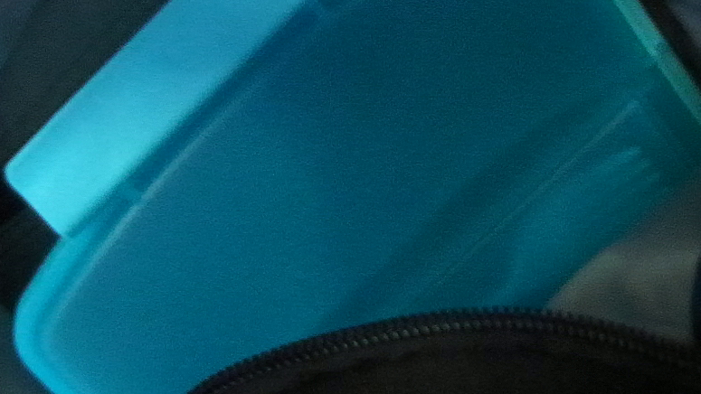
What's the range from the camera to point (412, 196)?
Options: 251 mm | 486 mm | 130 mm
251 mm
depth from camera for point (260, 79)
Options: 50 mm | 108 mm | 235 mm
235 mm
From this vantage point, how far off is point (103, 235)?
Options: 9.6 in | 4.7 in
9.6 in
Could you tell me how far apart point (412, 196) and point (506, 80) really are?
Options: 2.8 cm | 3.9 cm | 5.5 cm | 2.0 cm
3.9 cm
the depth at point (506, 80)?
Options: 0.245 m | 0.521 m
0.245 m
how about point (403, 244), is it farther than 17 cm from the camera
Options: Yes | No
Yes
